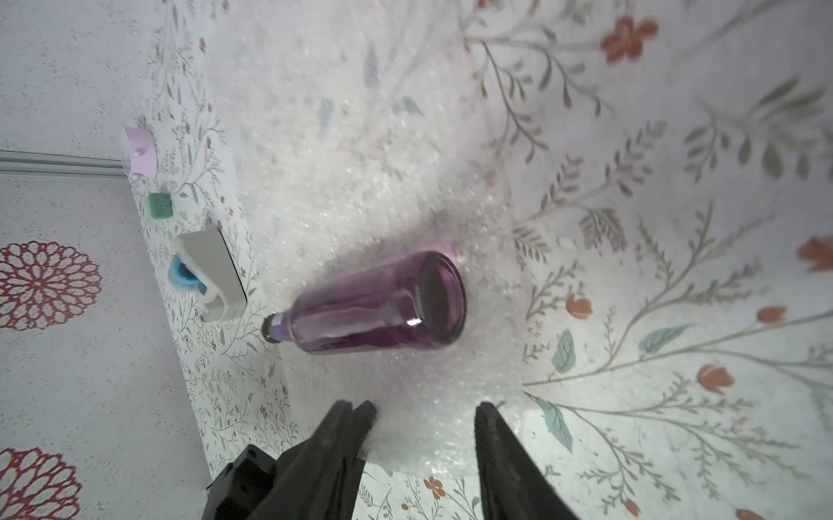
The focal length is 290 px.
Is a rightward move of the bubble wrap located at 360,132 required to bring it in line with the stationary gripper?
Yes.

Should the purple bottle go down or up in the frame in order to reach the bubble wrap located at 360,132?
Up.

